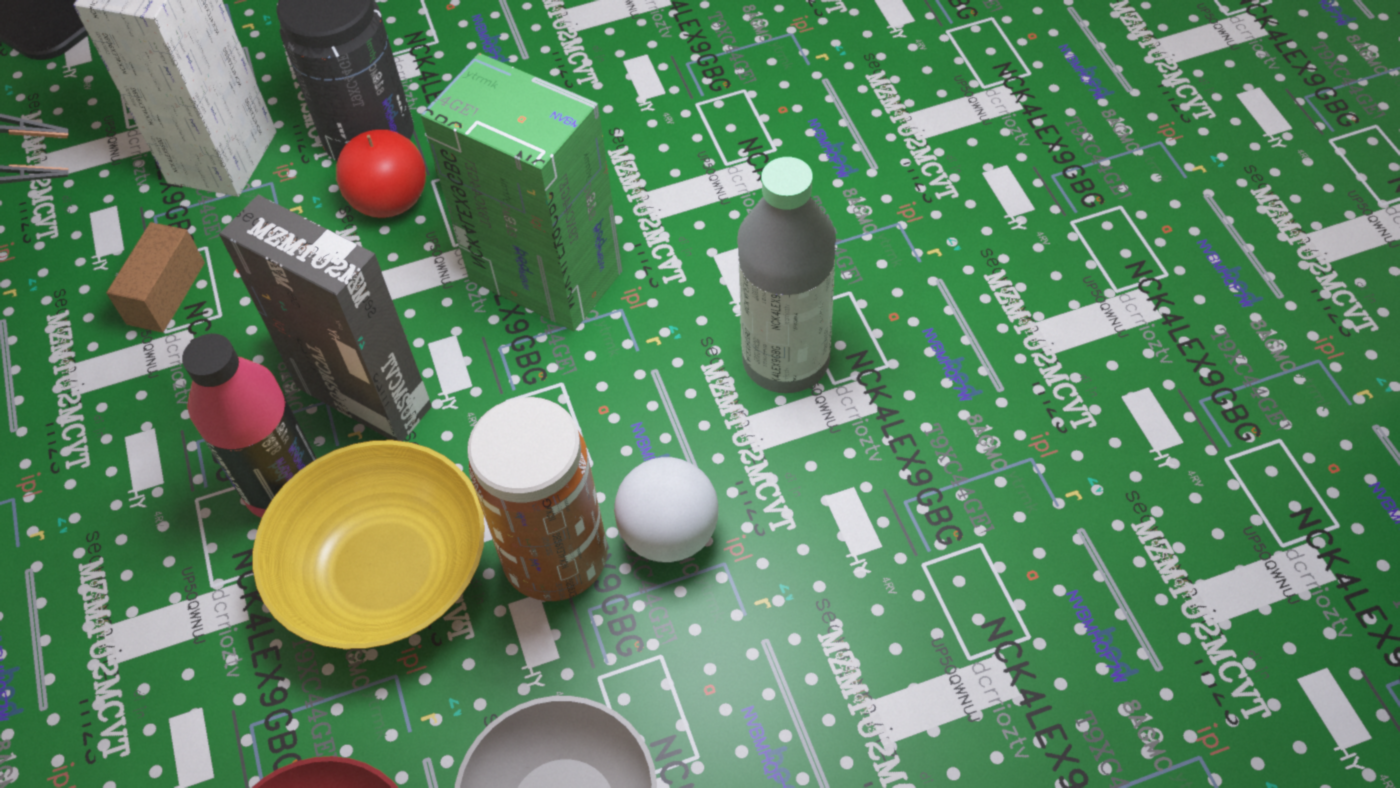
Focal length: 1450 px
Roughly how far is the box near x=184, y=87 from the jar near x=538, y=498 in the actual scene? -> 0.447m
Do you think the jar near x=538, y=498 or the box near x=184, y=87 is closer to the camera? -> The jar
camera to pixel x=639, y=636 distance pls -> 0.918m
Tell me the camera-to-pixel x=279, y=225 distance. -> 0.891m
